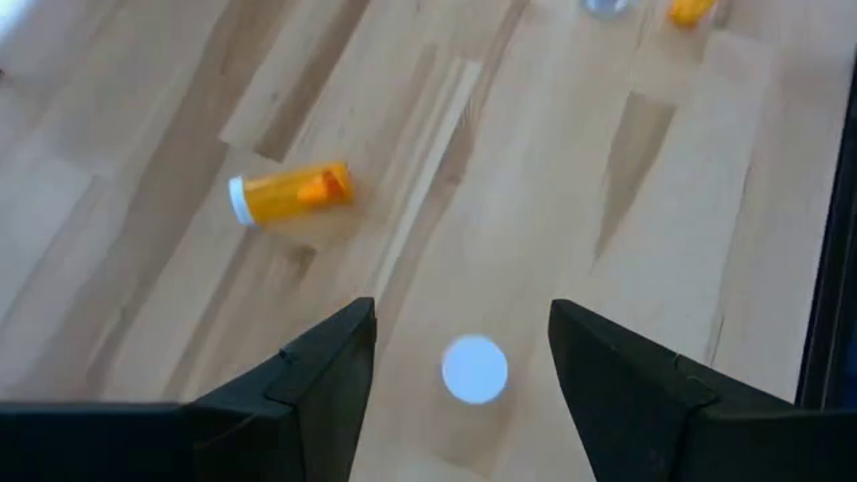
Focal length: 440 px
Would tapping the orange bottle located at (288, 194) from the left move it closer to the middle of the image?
yes
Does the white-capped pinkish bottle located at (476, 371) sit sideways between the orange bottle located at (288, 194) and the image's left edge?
no
